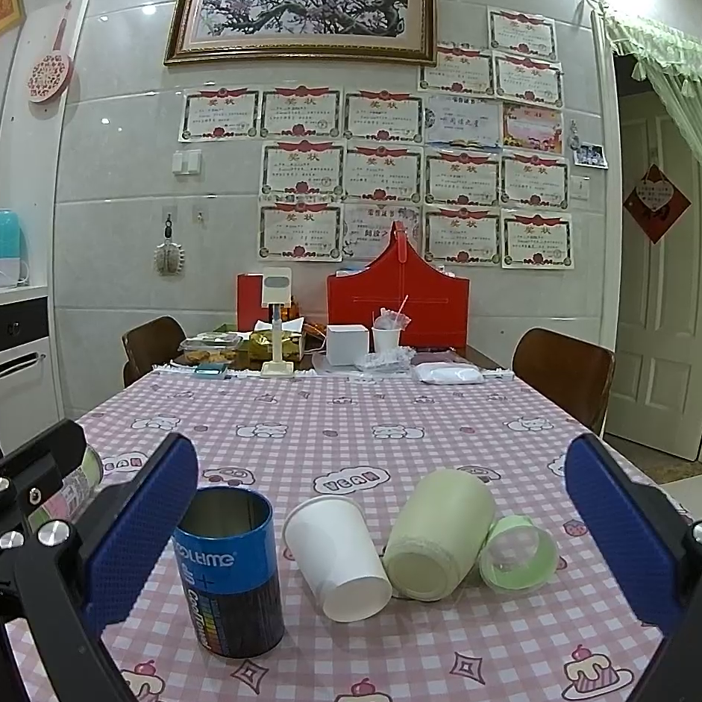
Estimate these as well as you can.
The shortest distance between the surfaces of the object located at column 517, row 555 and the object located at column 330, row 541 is 7.9 cm.
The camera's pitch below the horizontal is 12 deg.
